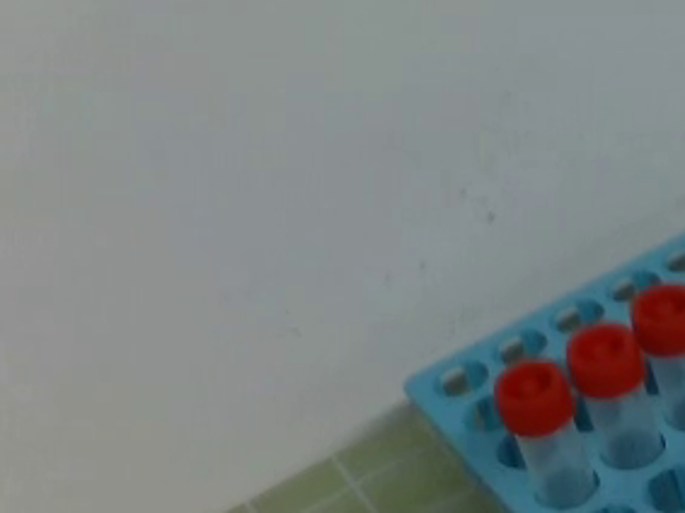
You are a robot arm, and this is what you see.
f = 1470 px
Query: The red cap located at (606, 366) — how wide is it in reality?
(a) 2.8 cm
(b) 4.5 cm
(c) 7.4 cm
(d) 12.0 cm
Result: (a)
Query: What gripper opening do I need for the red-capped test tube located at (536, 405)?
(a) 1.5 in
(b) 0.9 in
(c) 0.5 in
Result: (b)
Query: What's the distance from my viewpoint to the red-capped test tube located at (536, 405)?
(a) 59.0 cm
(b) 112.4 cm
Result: (a)
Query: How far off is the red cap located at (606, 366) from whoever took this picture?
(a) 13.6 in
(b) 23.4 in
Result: (b)
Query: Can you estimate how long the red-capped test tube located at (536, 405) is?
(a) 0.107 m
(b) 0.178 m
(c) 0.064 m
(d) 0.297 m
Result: (c)
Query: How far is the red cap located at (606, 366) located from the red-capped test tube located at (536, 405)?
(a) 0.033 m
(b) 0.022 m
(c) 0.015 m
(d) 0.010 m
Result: (a)
